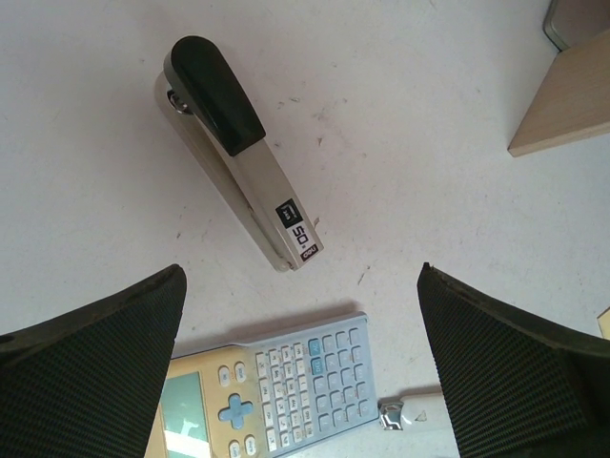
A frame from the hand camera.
The arm's lateral step to align the jaws with the calculator at [272, 395] is 2.0 cm to the left.
The axial distance from the jaws to the stapler at [200, 94] is 9.7 cm.
In the left-right direction, the stapler at [200, 94] is displaced from the claw by 5.3 cm to the left.
